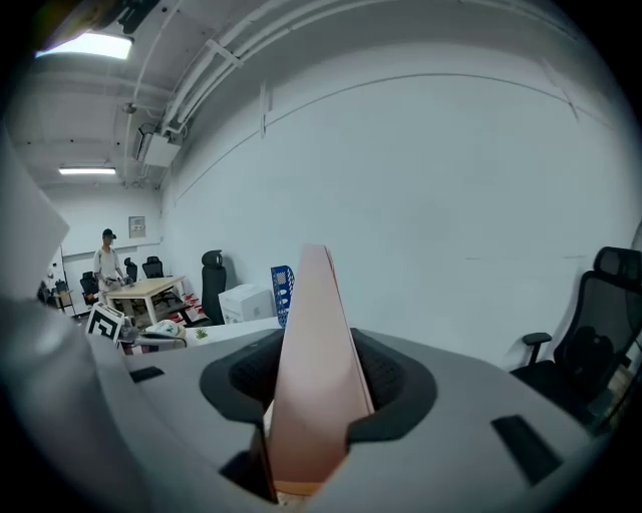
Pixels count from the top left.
the surface at (387, 152) depth (from camera): 25.9 inches
the surface at (432, 278) depth (from camera): 25.4 inches
the surface at (345, 146) depth (from camera): 29.5 inches
the surface at (344, 259) depth (from camera): 33.3 inches
the surface at (247, 133) depth (from camera): 42.3 inches
the surface at (295, 126) depth (from camera): 34.0 inches
